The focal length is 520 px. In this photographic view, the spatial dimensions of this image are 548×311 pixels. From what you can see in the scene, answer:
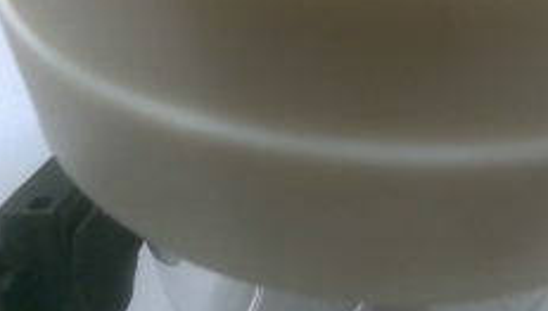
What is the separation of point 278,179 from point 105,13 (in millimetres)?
21

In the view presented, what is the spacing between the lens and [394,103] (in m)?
0.04

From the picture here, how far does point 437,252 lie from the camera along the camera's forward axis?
0.165 ft

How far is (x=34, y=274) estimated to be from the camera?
73mm

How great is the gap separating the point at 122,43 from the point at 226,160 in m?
0.01

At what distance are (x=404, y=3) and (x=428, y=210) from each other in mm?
20

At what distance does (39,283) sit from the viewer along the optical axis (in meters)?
0.07

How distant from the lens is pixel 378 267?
52mm

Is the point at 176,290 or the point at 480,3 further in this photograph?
the point at 176,290

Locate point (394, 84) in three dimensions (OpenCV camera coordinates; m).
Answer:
(0.010, -0.006, 0.040)

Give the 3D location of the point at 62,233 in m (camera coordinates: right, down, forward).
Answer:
(-0.028, 0.010, 0.070)

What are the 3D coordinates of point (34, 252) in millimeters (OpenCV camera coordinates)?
(-32, 13, 71)

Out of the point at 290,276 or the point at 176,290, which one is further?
the point at 176,290

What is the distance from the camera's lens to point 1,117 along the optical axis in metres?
0.19

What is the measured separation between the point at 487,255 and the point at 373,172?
0.053 ft

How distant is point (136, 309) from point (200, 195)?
0.324 feet

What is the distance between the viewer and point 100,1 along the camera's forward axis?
4.2cm

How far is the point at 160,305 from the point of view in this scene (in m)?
0.13

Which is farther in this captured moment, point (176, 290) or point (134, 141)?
point (176, 290)

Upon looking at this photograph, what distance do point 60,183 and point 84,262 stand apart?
0.01m

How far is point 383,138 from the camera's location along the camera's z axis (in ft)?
0.14
